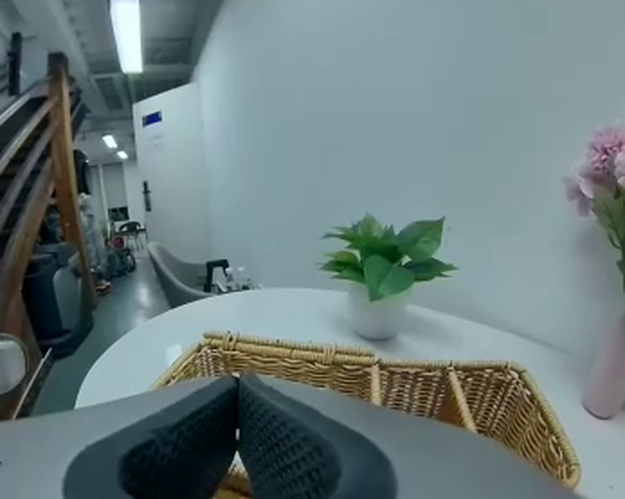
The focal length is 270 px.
Prompt: Does the spot at pixel 456,90 or the spot at pixel 200,141 sit farther from the camera?
Response: The spot at pixel 200,141.

Prompt: Could you tell me how far apart the spot at pixel 80,278 and the container at pixel 411,386 really are? Measure in cm. No need to be exact.
Response: 227 cm.

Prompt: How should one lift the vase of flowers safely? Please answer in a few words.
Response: Grip the vase gently, keeping it upright.

Prompt: camera to the container at pixel 411,386 distance pls
Measure in cm. No need to be exact.
Response: 24 cm.

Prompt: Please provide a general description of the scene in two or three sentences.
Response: A white table with a rounded edge stands against a plain pale wall, holding a woven basket, a leafy plant in a white pot and pink flowers in a pink vase. To the left, a corridor with ceiling lights extends into the background, with chairs and a wooden structure visible. The dark fingers of a gripper appear at the bottom of the view.

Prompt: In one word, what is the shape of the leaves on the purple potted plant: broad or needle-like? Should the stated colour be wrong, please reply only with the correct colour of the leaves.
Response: Green

